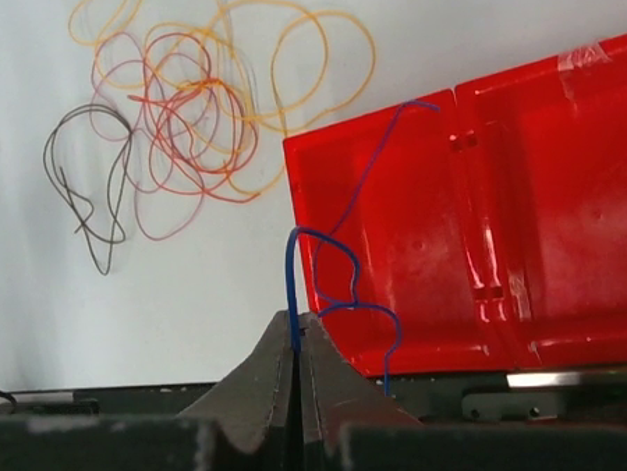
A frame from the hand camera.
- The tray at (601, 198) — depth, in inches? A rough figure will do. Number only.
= 14
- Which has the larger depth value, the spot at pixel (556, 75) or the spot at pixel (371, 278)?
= spot at pixel (371, 278)
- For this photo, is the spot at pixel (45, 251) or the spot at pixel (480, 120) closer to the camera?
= spot at pixel (480, 120)
